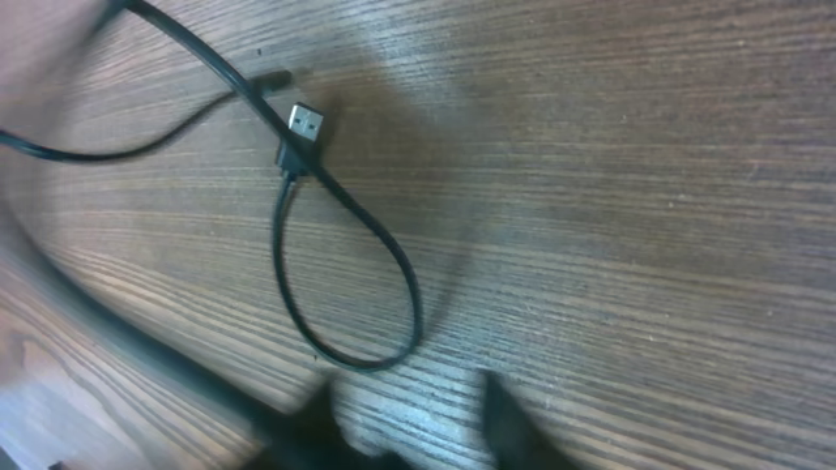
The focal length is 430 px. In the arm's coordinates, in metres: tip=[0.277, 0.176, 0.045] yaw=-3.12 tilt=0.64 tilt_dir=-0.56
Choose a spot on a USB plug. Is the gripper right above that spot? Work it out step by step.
USB plug: pixel (306, 118)
Going straight down, the gripper lands at: (502, 324)
Gap right in the picture ~ -0.089 m
Gap up in the picture ~ 0.075 m
Picture right, in the arm's axes = (cos(yaw), sin(yaw)) = (cos(-3.12), sin(-3.12)) = (-1.000, -0.022)
Picture up, in the arm's axes = (-sin(yaw), cos(yaw)) = (0.022, -1.000)
Move = gap right * picture right + gap up * picture up = -0.089 * (-1.000, -0.022) + 0.075 * (0.022, -1.000) = (0.091, -0.073) m
Target = tip + move = (0.277, 0.176) + (0.091, -0.073) = (0.368, 0.103) m
Distance to move = sqrt(0.091**2 + (-0.073)**2) = 0.117 m
Lined up (within 0.02 m)? 0.117 >= 0.02, so no
